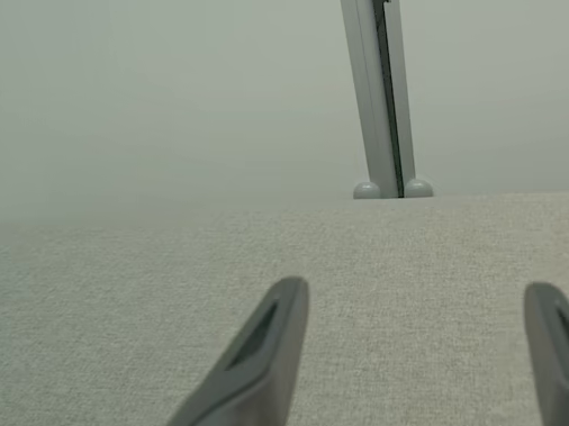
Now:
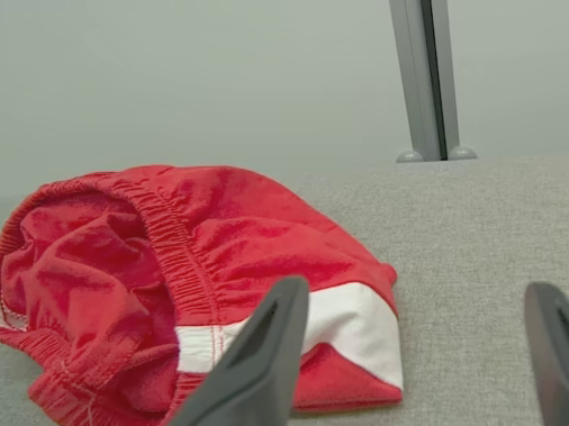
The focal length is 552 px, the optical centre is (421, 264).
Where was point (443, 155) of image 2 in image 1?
[399, 186]
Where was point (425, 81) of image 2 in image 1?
[382, 115]
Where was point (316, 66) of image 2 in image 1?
[274, 97]
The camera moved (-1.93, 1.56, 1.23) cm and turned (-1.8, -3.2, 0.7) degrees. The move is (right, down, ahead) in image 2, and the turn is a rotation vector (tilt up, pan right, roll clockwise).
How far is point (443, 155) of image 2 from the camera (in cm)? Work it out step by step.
Same point in image 1: (399, 186)
Lens distortion: small
Corrected for the turn = (399, 186) rotated by (1.8, 3.2, -0.7) degrees = (429, 168)
Disparity in x = 429 - 443 = -14 px
Pixels from centre = 429 - 421 = 8 px
Depth = (focal length × move right - pixels from centre × move ahead) / disparity = (552 × (-1.93) - 8 × 1.23) / (-14) = (-1065.36 - 9.84) / (-14) = -1075.2 / (-14) = 76.8 cm
